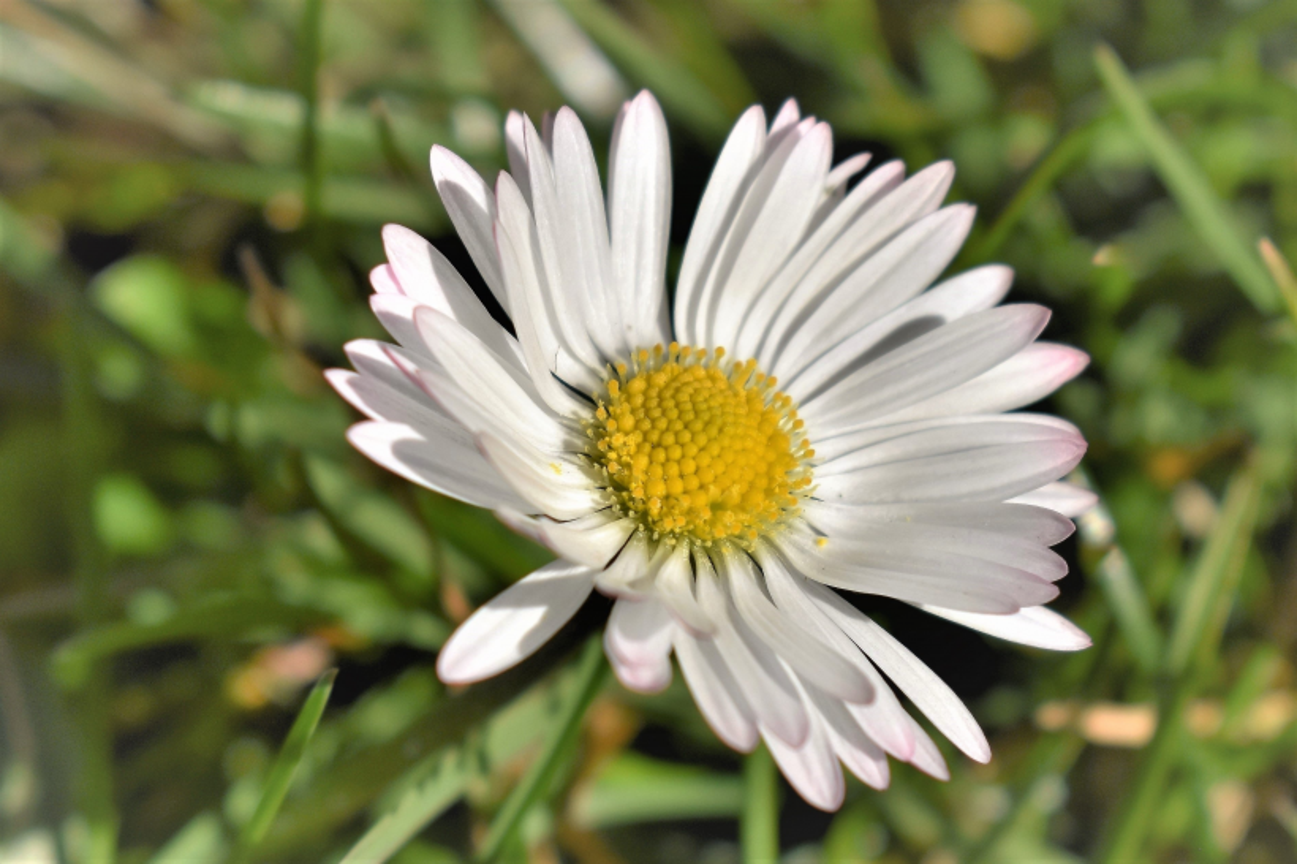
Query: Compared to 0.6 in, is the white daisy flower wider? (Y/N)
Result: Y
